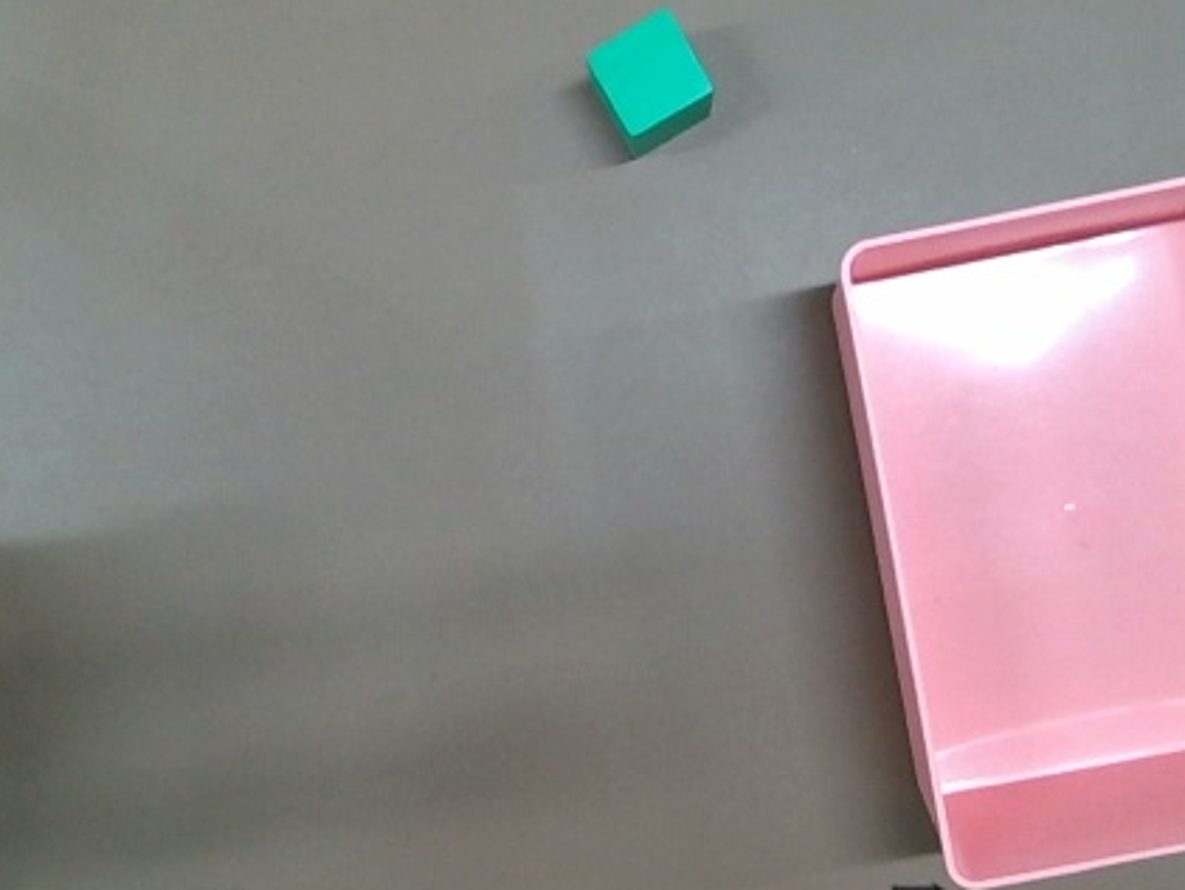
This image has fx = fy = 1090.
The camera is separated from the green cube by 54.4 centimeters.
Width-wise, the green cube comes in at 5.2 centimeters.
